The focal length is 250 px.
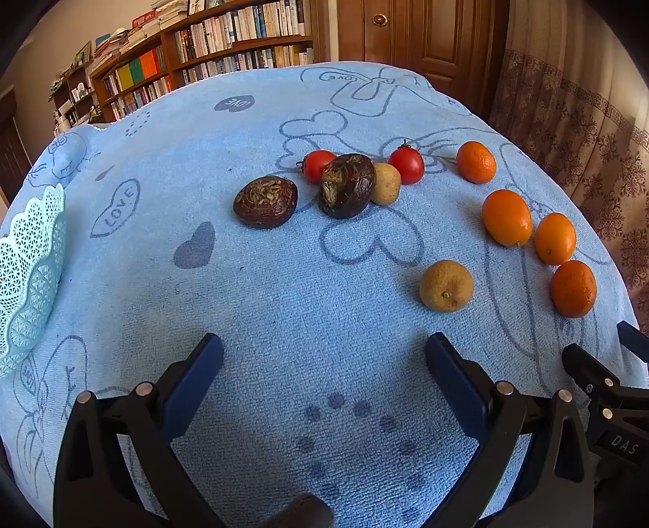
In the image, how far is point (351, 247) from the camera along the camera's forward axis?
0.464 feet

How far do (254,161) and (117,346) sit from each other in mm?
177

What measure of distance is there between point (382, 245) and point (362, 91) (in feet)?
0.93

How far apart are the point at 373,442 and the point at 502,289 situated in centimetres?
11.2

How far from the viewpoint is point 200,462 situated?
73 mm

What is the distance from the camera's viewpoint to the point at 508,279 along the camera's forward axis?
0.409 feet

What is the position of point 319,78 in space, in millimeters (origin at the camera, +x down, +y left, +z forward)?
(-334, 5, 356)

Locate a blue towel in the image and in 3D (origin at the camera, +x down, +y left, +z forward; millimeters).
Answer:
[252,309], at (22, 35, 120)

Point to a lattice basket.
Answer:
(29, 276)

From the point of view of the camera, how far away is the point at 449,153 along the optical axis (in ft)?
0.68

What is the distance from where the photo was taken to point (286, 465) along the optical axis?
7.6 cm

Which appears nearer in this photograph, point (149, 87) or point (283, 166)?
point (283, 166)

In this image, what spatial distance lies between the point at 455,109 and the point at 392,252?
31.7cm

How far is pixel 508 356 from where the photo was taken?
98 millimetres

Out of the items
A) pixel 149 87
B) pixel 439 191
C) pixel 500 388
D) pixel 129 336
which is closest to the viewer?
pixel 500 388

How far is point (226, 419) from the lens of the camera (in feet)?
0.29

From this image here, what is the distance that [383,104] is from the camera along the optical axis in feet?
0.87

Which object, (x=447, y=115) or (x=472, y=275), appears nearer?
(x=472, y=275)

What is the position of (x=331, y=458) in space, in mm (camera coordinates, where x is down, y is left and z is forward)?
(76, -4, 78)
